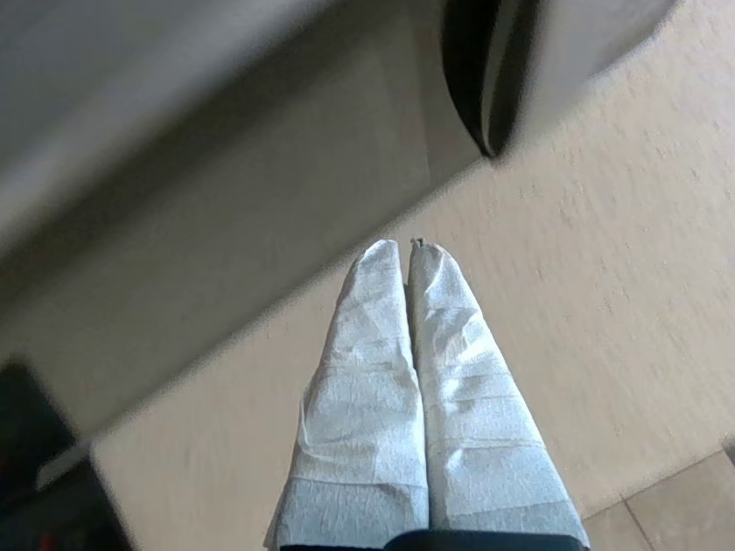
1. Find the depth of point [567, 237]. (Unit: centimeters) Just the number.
34.6
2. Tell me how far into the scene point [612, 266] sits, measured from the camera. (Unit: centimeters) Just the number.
34.3
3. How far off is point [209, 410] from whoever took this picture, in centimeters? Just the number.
36.0
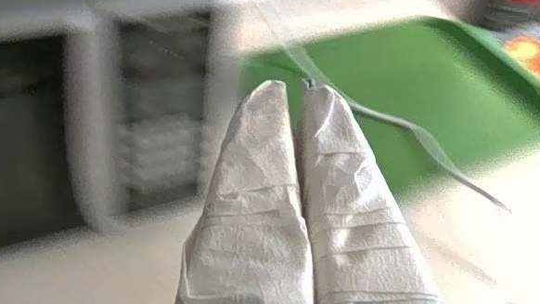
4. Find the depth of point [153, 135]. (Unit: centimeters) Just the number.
49.9
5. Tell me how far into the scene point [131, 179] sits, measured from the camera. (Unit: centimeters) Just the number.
52.3
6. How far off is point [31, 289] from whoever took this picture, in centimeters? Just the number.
54.7
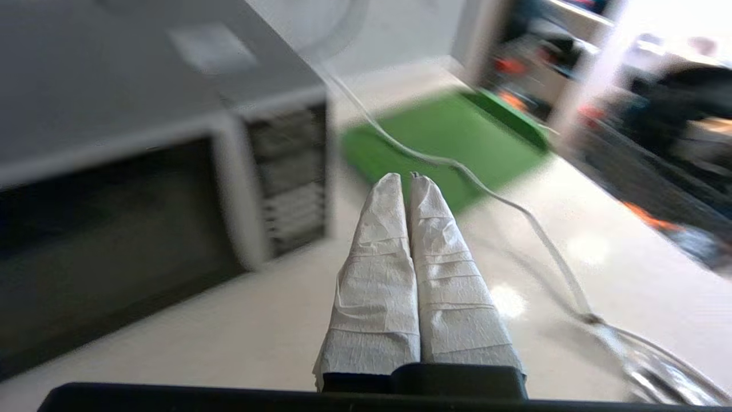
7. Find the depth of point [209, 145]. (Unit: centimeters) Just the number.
32.5
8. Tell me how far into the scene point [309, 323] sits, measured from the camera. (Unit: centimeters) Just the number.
48.7
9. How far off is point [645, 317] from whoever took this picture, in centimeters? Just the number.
54.9
